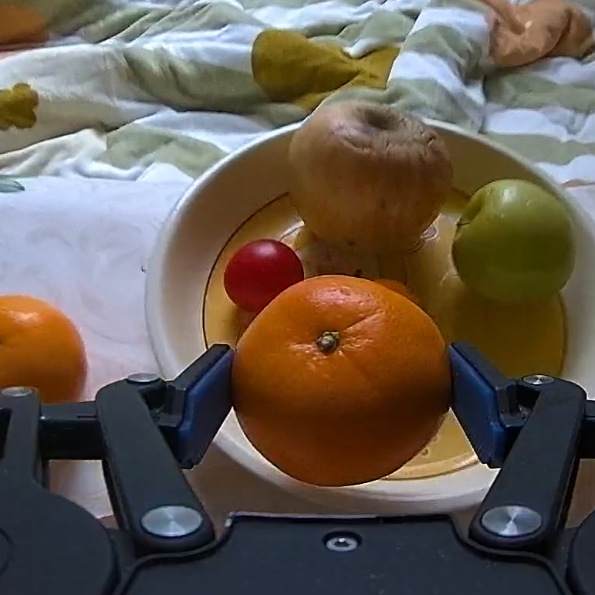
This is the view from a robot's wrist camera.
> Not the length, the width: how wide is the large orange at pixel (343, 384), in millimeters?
around 52 millimeters
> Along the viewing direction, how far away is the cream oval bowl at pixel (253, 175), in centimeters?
around 27.7 centimeters
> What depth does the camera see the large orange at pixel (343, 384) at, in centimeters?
around 12.2 centimeters
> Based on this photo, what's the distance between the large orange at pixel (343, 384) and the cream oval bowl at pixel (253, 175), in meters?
around 0.171 meters
